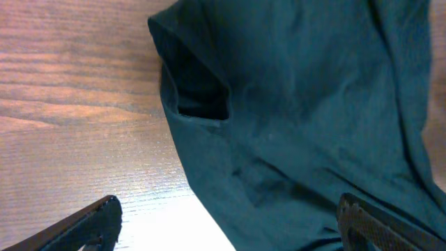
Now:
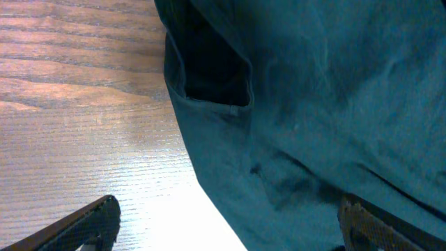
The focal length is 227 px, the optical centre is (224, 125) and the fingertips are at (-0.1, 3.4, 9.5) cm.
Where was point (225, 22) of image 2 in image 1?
[209, 55]
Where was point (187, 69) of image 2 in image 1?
[180, 91]
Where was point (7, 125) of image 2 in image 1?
[28, 140]
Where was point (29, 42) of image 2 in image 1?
[50, 72]
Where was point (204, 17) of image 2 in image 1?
[191, 51]
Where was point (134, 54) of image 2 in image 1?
[136, 81]
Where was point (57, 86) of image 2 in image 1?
[72, 106]
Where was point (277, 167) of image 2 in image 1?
[255, 171]
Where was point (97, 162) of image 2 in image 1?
[103, 170]
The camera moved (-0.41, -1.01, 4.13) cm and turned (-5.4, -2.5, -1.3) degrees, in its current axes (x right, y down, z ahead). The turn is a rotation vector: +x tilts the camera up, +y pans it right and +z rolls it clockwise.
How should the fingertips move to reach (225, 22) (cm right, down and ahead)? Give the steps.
Match in image 1: (209, 55)
Lens distortion: small
Without the rotation = (209, 55) rotated by (5.4, 2.5, 1.3) degrees = (220, 31)
Parallax in y = 31 - 22 = 9 px, too small to triangulate
Estimated depth ≈ 19.4 cm
Right of the camera = (x - centre x) · depth / focal length = (225 - 224) · 19.4 / 227 = 0.1 cm
Down from the camera = (y - centre y) · depth / focal length = (22 - 125) · 19.4 / 227 = -8.8 cm
From the fingertips = (right, down, depth) - fingertips = (0.1, -8.8, 19.4) - (-0.1, 3.4, 9.5) = (0.2, -12.2, 9.9) cm
Between the fingers? no
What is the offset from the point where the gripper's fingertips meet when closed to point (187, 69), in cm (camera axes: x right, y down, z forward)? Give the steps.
Match in image 1: (180, 91)
Lens distortion: small
Without the rotation = (180, 91) rotated by (5.4, 2.5, 1.3) degrees = (191, 68)
Parallax in x = 191 - 187 = 4 px, too small to triangulate
Estimated depth ≈ 19.2 cm
Right of the camera = (x - centre x) · depth / focal length = (187 - 224) · 19.2 / 227 = -3.1 cm
Down from the camera = (y - centre y) · depth / focal length = (69 - 125) · 19.2 / 227 = -4.7 cm
From the fingertips = (right, down, depth) - fingertips = (-3.1, -4.7, 19.2) - (-0.1, 3.4, 9.5) = (-3.0, -8.1, 9.7) cm
Between the fingers? no
